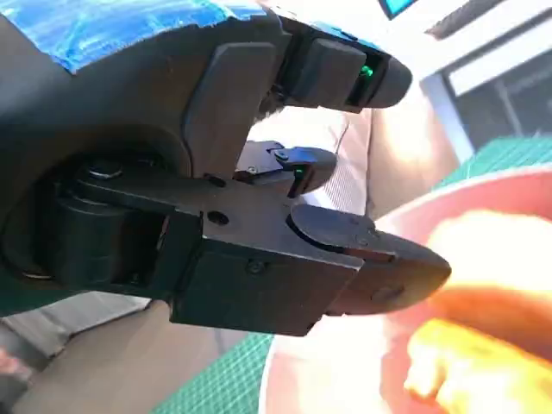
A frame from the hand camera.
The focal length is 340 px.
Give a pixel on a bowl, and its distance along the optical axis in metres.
[491, 185], 0.188 metres
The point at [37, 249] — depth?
I'd say 0.061 metres.
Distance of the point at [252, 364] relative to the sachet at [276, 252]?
I'd need a view that shows the sachet, and this one doesn't.
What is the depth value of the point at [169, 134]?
Around 0.066 metres.
